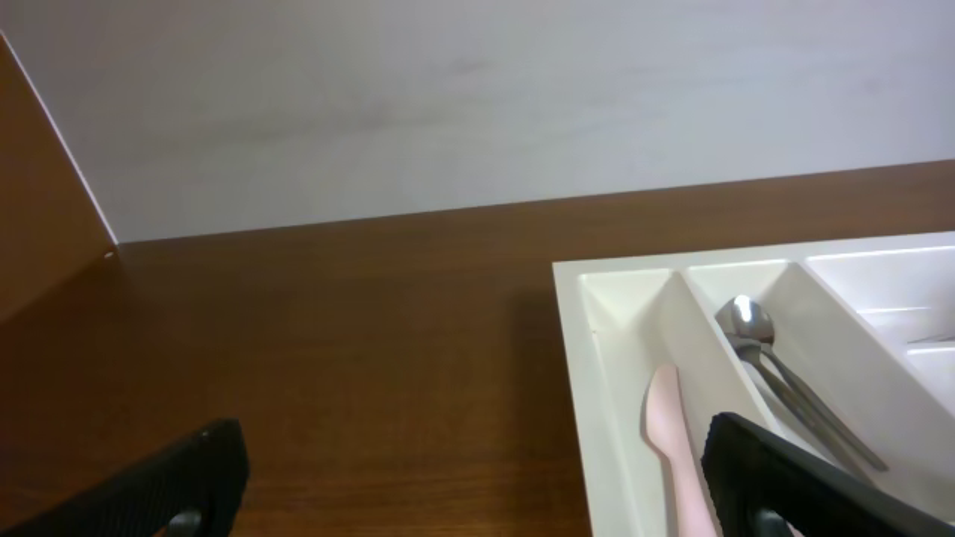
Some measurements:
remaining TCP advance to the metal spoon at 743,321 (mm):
228
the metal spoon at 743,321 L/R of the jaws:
right
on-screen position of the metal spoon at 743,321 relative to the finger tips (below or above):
above
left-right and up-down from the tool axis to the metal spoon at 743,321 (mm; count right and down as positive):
(193, 116)
